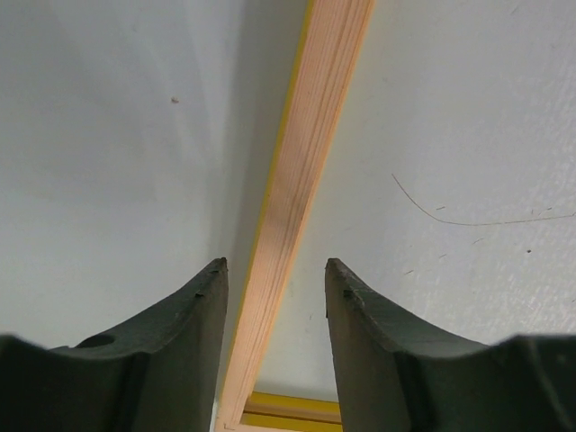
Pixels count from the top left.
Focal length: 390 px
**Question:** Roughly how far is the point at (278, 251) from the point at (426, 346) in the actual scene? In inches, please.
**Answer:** 4.4 inches

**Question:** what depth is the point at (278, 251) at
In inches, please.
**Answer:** 6.9 inches

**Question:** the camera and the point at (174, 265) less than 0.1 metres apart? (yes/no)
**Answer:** no

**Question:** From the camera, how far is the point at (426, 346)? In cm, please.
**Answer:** 6.6 centimetres

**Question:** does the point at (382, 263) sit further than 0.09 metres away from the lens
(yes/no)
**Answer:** yes

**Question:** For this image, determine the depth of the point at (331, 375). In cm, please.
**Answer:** 24.7 centimetres

